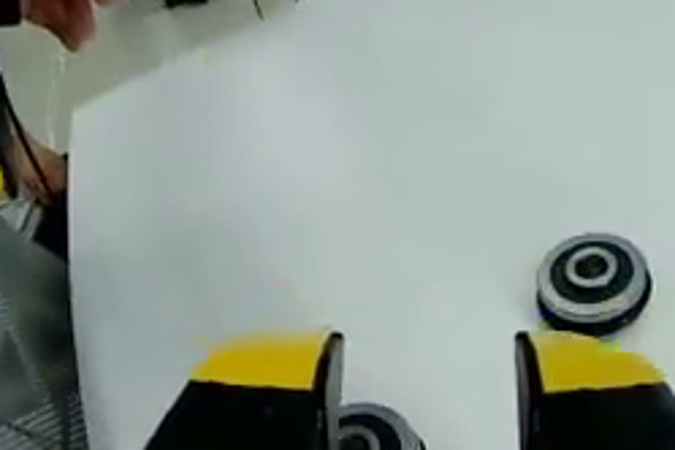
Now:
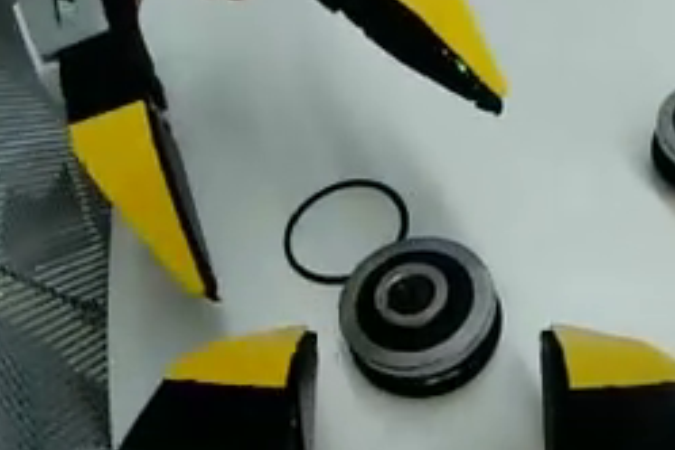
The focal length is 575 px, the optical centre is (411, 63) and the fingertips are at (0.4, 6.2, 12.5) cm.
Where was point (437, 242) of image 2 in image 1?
[367, 407]
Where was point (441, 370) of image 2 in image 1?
out of view
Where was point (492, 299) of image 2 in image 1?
[416, 446]
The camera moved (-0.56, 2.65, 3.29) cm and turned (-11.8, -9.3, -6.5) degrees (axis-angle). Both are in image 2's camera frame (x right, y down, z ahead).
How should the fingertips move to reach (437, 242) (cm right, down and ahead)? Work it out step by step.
Same point in image 1: (367, 407)
Lens distortion: too large to triangulate
Estimated depth ≈ 15.1 cm
Right of the camera ≈ 0.7 cm
Down from the camera ≈ 4.9 cm
Offset = (right, down, depth) - fingertips = (0.7, 4.9, 15.1) - (0.4, 6.2, 12.5) = (0.3, -1.3, 2.6) cm
If I closed now, would that point be between the fingertips? no
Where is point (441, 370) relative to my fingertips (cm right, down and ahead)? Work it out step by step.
Same point in image 1: out of view, so can't triangulate
Estimated depth ≈ 12.4 cm
Right of the camera ≈ 0.7 cm
Down from the camera ≈ 7.4 cm
Offset = (right, down, depth) - fingertips = (0.7, 7.4, 12.4) - (0.4, 6.2, 12.5) = (0.3, 1.2, -0.1) cm
If I closed now, would that point be between the fingertips? maybe
